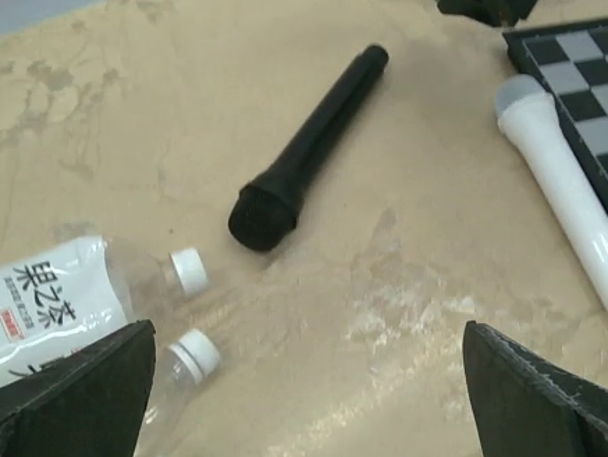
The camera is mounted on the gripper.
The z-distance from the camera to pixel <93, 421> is 110 mm.
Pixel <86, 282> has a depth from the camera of 326 mm.
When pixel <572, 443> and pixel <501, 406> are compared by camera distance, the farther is pixel <501, 406>.
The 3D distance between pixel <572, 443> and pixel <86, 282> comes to 299 mm.
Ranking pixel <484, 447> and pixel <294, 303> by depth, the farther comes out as pixel <294, 303>.
